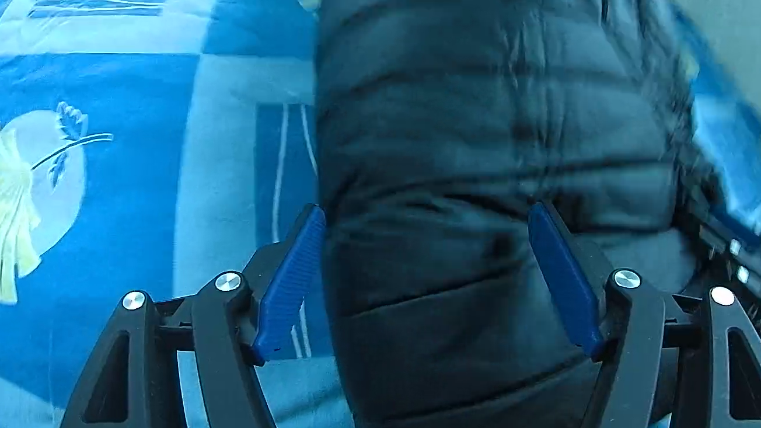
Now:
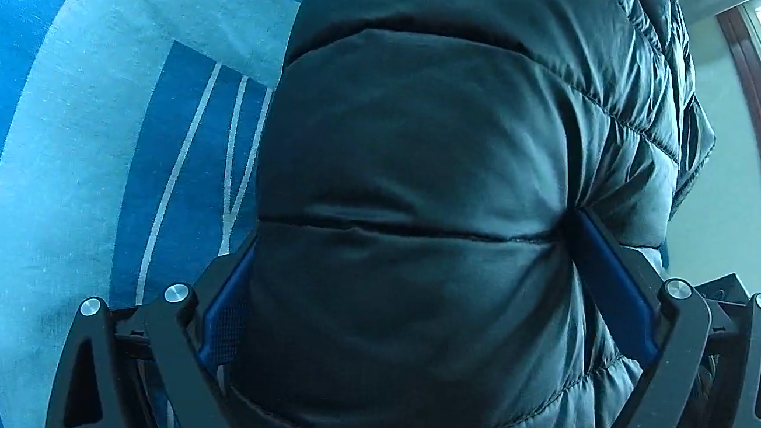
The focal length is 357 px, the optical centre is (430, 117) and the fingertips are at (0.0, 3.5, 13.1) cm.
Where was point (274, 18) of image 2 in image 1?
[302, 72]
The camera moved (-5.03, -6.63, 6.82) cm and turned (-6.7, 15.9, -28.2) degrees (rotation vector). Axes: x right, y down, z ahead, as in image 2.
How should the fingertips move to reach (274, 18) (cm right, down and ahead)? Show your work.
Same point in image 1: (302, 72)
Lens distortion: significant, but it mostly cancels in the depth
With the camera's turn undone = (302, 72) rotated by (6.7, -15.9, 28.2) degrees = (229, -72)
Disparity in y = -72 - 18 = -90 px
Pixels from centre = -72 - 117 = -189 px
Depth = (focal length * move down - pixels from centre * move ahead) / disparity = (357 * (-6.63) - (-189) * 6.82) / (-90) = (-2366.91 - (-1288.98)) / (-90) = -1077.93 / (-90) = 12.0 cm
Right of the camera ≈ -5.8 cm
Down from the camera ≈ -3.7 cm
From the fingertips = (right, down, depth) - fingertips = (-5.8, -3.7, 12.0) - (0.0, 3.5, 13.1) = (-5.8, -7.2, -1.1) cm
Between the fingers? no
